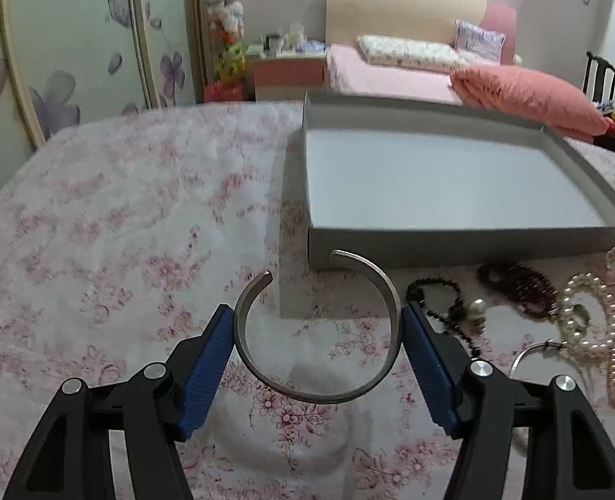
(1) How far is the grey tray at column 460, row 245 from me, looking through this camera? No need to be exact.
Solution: 17 cm.
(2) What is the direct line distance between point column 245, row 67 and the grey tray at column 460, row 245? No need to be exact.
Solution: 201 cm.
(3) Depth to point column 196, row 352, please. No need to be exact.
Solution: 9 cm.
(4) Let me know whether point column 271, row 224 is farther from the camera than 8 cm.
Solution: Yes.
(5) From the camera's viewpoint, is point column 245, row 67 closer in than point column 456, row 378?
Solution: No.
